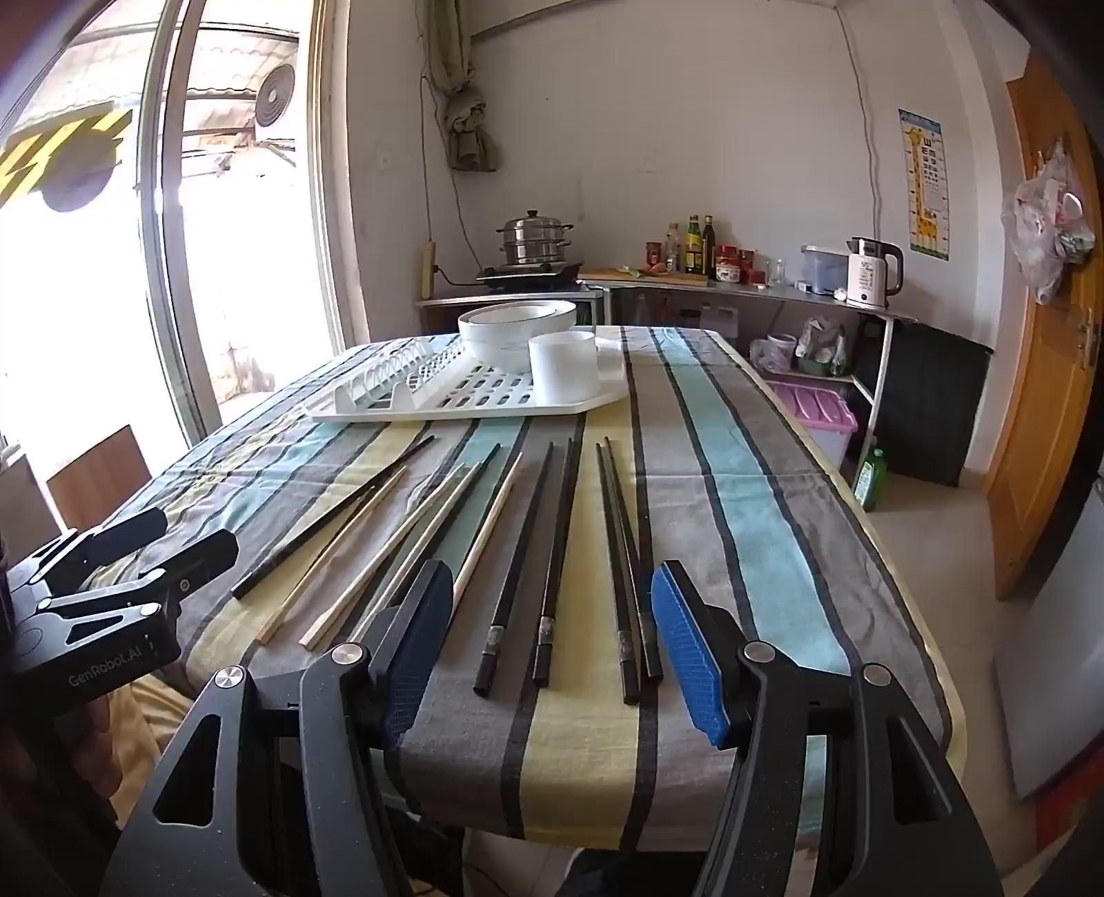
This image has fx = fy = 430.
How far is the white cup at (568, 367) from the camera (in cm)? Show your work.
Real span ≈ 6.4 cm
Opposite edges: (532, 372), (596, 364)
Apparent span = √((596 − 532)² + (372 − 364)²) = 64 px
Distance = focal length × real span ÷ apparent span = 430 × 6.4 ÷ 64 = 43.0 cm
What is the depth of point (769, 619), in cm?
18.8
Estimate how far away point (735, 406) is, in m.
0.42
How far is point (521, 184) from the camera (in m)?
1.62
